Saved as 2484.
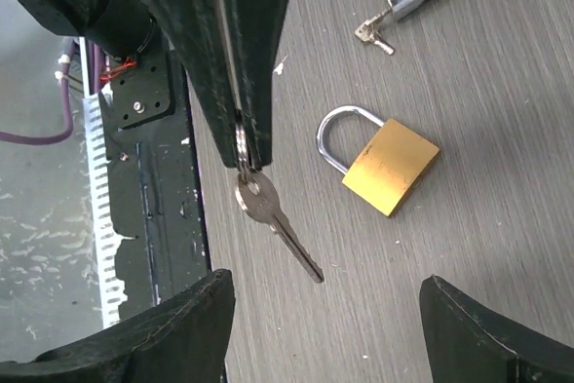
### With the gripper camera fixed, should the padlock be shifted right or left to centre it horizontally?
left

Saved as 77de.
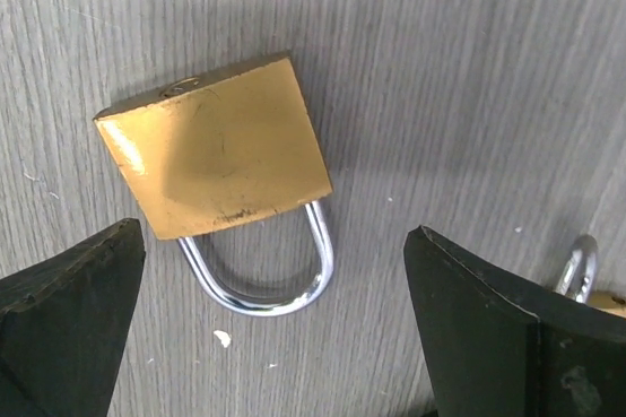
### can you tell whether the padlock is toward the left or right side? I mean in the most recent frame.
left

